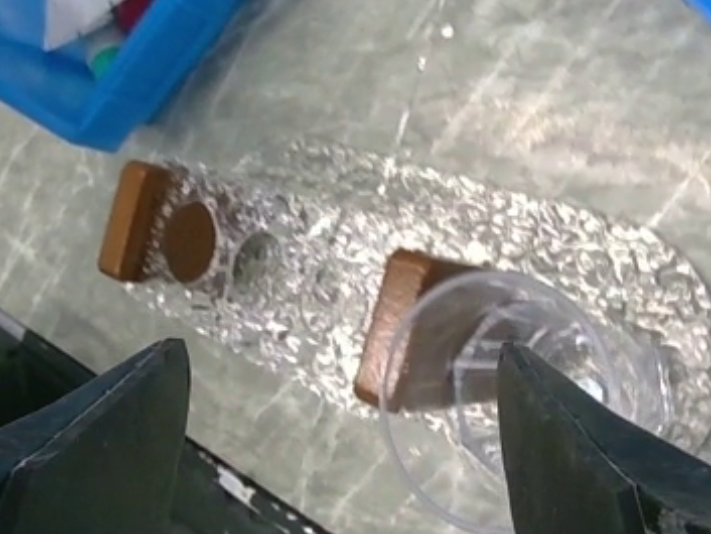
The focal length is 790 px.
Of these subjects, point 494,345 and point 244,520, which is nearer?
point 494,345

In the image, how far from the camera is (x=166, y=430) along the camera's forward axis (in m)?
0.132

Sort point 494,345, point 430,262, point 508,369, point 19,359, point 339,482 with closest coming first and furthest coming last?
point 508,369
point 430,262
point 494,345
point 339,482
point 19,359

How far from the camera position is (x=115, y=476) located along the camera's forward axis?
107mm

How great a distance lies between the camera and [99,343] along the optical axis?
0.529 m

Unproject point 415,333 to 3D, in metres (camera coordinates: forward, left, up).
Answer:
(0.282, -0.022, -0.024)

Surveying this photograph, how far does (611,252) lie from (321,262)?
0.153 metres

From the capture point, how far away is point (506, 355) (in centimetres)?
13.8

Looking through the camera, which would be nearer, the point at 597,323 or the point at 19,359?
the point at 597,323

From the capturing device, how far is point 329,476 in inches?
15.89

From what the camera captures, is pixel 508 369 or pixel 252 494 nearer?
pixel 508 369

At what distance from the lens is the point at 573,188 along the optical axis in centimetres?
33.9

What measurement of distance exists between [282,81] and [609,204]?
0.675ft

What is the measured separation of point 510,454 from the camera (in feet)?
0.428

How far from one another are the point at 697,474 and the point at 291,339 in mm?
349

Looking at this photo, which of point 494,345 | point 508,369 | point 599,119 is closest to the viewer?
point 508,369

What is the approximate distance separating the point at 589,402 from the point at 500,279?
0.168m

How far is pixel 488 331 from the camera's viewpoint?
306 millimetres

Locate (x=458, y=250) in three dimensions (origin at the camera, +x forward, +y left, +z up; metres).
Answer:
(0.370, -0.048, 0.008)

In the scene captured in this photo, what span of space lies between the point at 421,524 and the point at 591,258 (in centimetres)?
14.6

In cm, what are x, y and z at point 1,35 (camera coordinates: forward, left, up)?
(47.6, 21.3, 13.9)

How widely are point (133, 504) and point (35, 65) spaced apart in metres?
0.427

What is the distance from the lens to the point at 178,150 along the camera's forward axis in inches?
19.63
